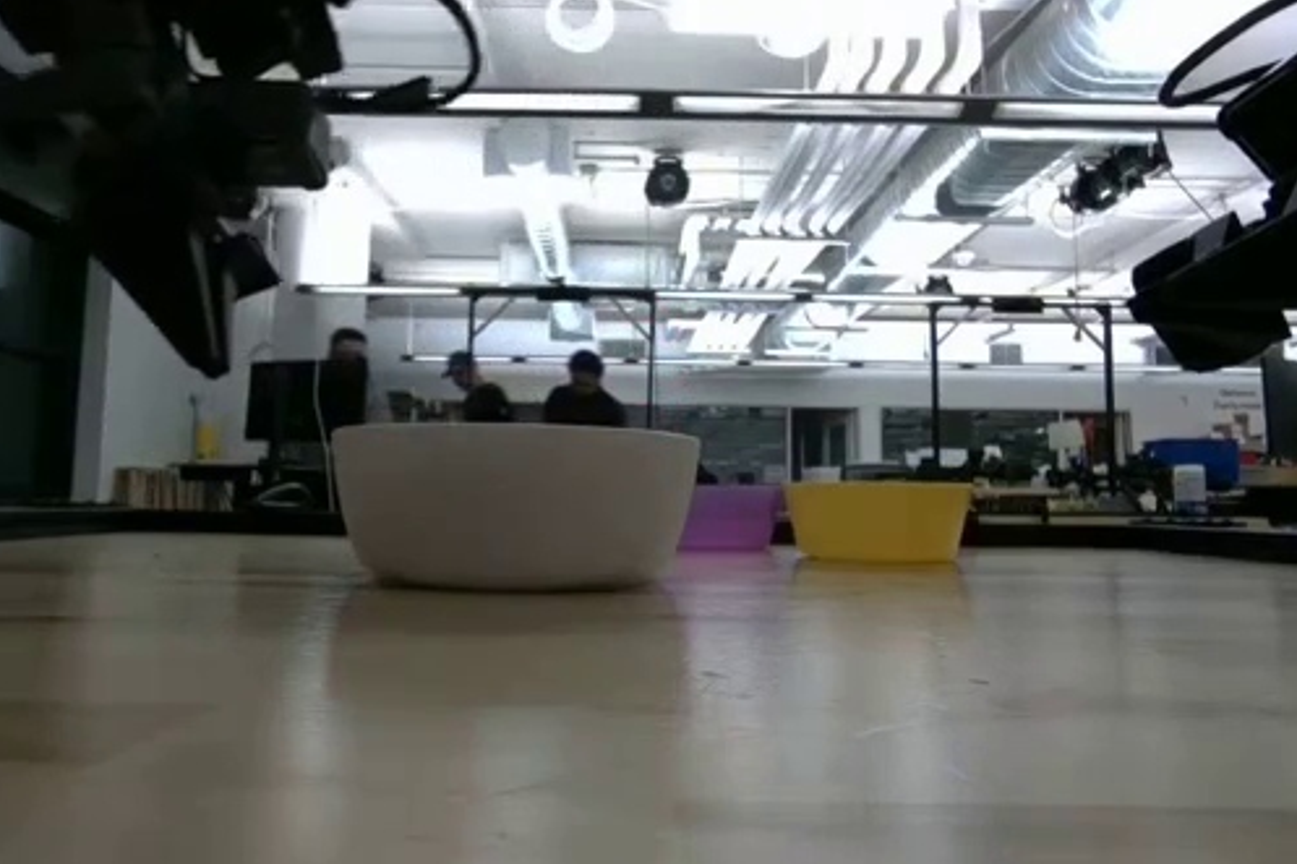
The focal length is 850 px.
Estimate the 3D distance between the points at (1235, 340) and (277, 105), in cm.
43.7
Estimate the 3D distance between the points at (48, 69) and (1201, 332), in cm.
46.4
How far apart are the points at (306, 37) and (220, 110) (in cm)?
7.3
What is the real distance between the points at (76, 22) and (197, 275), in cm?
14.0
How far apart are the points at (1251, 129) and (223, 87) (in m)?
0.462
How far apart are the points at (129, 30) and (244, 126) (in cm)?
7.5
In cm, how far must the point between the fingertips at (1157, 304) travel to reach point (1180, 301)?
1.3
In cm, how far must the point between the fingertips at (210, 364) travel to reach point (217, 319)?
2.6
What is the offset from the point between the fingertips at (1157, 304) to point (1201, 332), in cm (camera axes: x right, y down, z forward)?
2.8, 1.0, 1.6
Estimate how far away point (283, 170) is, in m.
0.426
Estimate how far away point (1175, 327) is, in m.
0.347
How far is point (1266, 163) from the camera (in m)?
0.374
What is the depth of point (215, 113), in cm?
39.2
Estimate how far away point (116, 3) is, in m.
0.403
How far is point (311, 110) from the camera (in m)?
0.406
